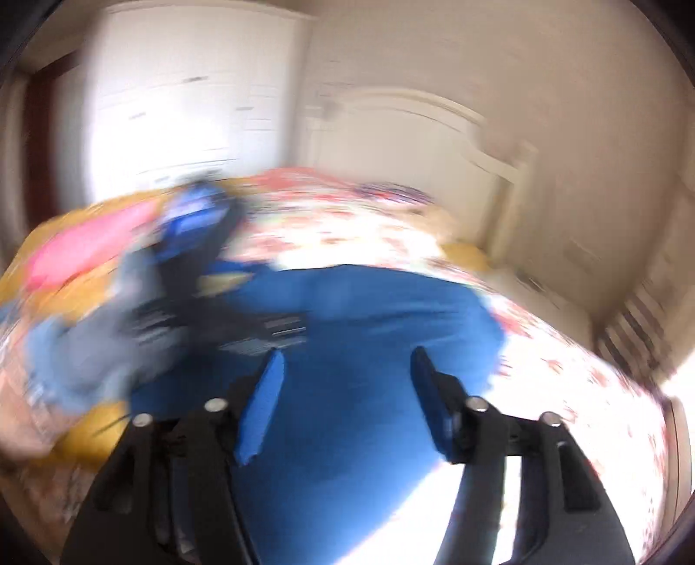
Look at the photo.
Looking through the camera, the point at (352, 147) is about 148.5 cm away.
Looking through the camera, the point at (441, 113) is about 103.7 cm away.
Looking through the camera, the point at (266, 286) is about 25.8 cm away.
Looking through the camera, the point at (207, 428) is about 6.3 cm away.
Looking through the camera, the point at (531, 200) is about 90.9 cm away.
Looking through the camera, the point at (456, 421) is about 7.3 cm away.
